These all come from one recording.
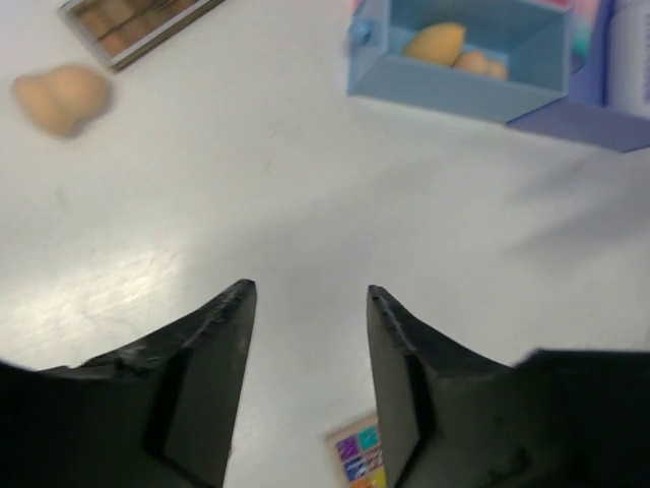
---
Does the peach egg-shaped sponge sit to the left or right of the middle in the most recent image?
right
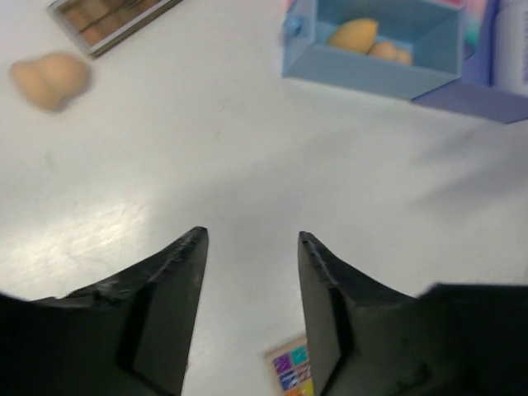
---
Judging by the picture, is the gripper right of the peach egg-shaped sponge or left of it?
left
